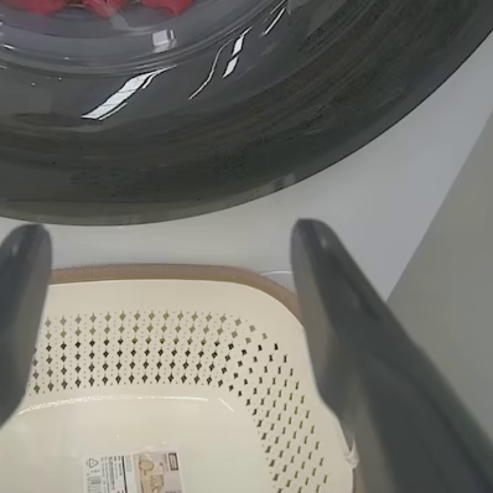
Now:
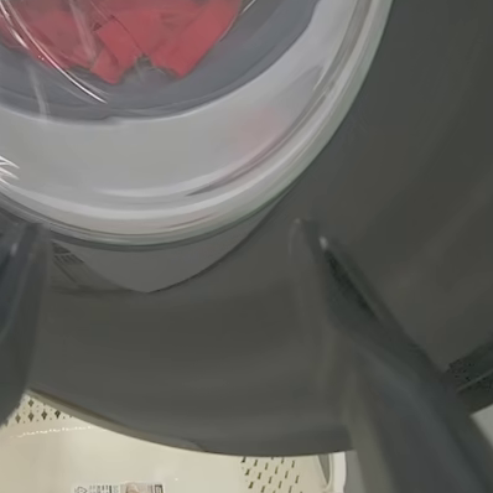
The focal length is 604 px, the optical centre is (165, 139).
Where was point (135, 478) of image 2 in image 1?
[148, 447]
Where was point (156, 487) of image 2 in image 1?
[170, 455]
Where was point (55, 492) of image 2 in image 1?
[65, 466]
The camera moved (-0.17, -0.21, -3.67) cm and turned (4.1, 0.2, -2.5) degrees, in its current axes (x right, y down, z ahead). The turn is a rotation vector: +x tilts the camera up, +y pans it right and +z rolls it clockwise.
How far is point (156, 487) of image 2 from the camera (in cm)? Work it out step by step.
Match in image 1: (170, 455)
Lens distortion: small
Without the rotation = (170, 455) rotated by (-4.1, -0.2, 2.5) degrees = (153, 512)
Parallax in y = 512 - 487 = 25 px
Pixels from centre = 512 - 139 = 373 px
Depth = (focal length · move down - pixels from centre · move ahead) / parallax = (604 · (-0.21) - 373 · (-3.67)) / 25 = (-126.84 - (-1368.91)) / 25 = 1242.07 / 25 = 49.7 cm
